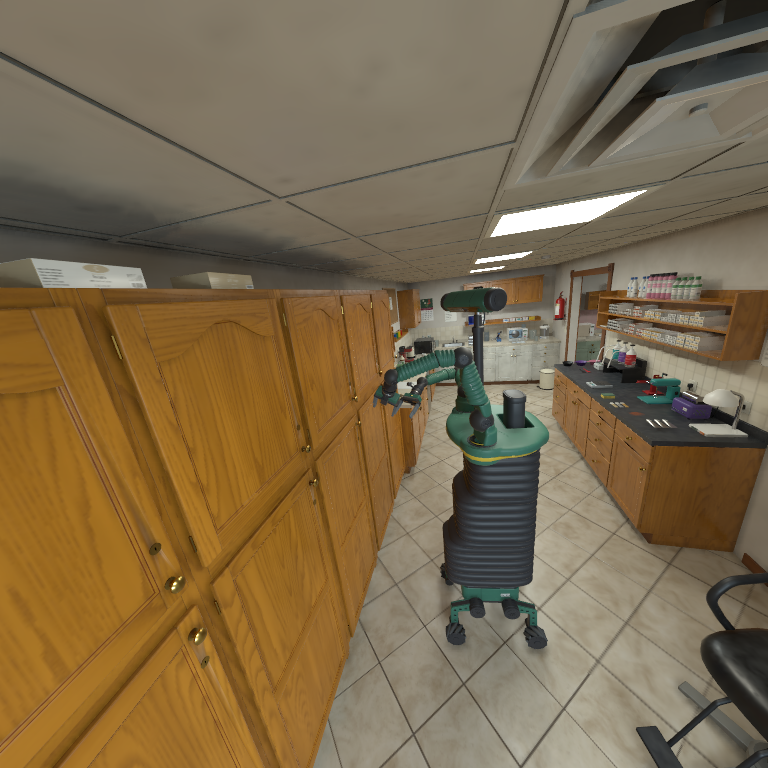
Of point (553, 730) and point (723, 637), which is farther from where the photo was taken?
point (553, 730)

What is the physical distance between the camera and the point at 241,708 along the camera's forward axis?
2.891ft

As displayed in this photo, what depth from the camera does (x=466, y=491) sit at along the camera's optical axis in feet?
5.079

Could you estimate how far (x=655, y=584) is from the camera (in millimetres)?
1907

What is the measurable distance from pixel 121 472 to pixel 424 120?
2.934 ft

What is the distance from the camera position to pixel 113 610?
1.844ft

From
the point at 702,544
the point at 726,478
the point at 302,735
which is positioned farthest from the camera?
the point at 702,544

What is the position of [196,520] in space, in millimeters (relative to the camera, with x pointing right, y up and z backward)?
(-489, -356, -732)

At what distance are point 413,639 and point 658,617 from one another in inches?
59.60

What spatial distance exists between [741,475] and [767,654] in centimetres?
127.4

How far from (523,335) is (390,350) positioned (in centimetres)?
419.0

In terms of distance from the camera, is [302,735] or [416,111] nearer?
[416,111]

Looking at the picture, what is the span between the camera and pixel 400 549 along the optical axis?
2395 mm

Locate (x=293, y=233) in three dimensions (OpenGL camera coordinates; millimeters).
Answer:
(-367, 610, -1136)

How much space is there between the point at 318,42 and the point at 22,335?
61.1 cm

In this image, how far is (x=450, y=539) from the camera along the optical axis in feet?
5.482

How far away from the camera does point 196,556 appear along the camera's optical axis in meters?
0.750

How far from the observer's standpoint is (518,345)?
18.734 ft

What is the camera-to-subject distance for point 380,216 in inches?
40.97

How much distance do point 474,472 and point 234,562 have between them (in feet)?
3.640

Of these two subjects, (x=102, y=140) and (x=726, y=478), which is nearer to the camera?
(x=102, y=140)

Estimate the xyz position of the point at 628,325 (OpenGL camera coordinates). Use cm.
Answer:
(270.8, 64.8, -310.5)

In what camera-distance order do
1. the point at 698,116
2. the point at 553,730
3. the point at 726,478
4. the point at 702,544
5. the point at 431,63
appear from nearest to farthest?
the point at 431,63
the point at 698,116
the point at 553,730
the point at 726,478
the point at 702,544
